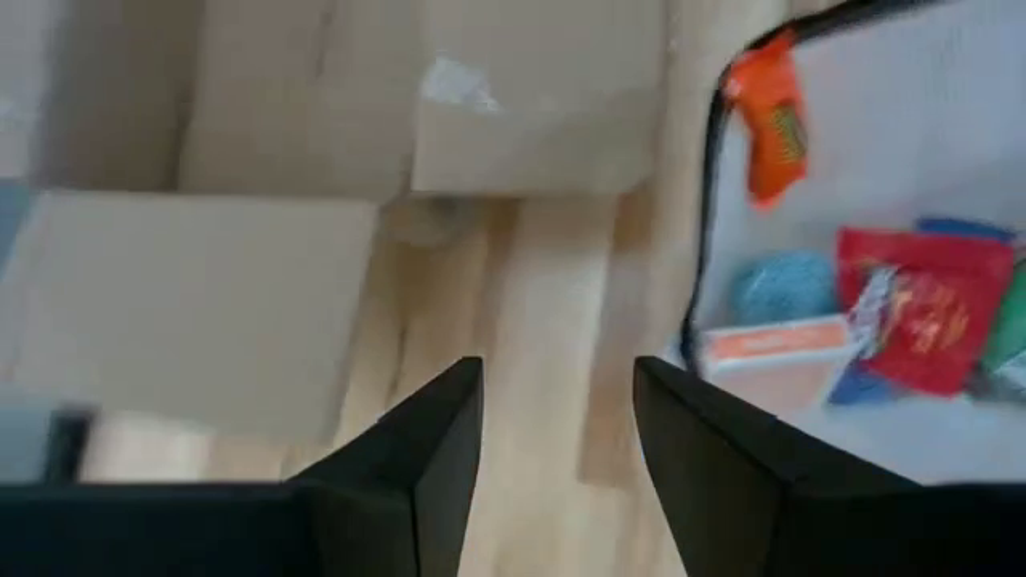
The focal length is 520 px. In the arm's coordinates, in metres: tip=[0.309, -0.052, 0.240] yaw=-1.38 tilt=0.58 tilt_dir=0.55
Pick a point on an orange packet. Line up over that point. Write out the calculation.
Orange packet: pixel (760, 90)
Spot straight below the gripper: (617, 389)
Error right in the picture ≈ 0.079 m
Error up in the picture ≈ 0.145 m
Picture right, in the arm's axes = (cos(yaw), sin(yaw)) = (cos(-1.38), sin(-1.38)) = (0.190, -0.982)
Picture up, in the arm's axes = (-sin(yaw), cos(yaw)) = (0.982, 0.190)
Move = error right × picture right + error up × picture up = 0.079 × (0.190, -0.982) + 0.145 × (0.982, 0.190) = (0.157, -0.050) m
Goal = tip + move = (0.309, -0.052) + (0.157, -0.050) = (0.466, -0.102) m
Length of the move = √(0.157² + (-0.050)²) = 0.165 m
Lined up before the move (within 0.02 m)? 0.165 ≥ 0.02, so no
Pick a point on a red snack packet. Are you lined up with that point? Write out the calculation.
Red snack packet: pixel (953, 274)
Spot straight below the gripper: (617, 389)
Error right in the picture ≈ 0.166 m
Error up in the picture ≈ 0.054 m
Picture right, in the arm's axes = (cos(yaw), sin(yaw)) = (cos(-1.38), sin(-1.38)) = (0.190, -0.982)
Picture up, in the arm's axes = (-sin(yaw), cos(yaw)) = (0.982, 0.190)
Move = error right × picture right + error up × picture up = 0.166 × (0.190, -0.982) + 0.054 × (0.982, 0.190) = (0.085, -0.153) m
Goal = tip + move = (0.309, -0.052) + (0.085, -0.153) = (0.394, -0.205) m
Length of the move = √(0.085² + (-0.153)²) = 0.175 m
Lined up (within 0.02 m)? 0.175 ≥ 0.02, so no
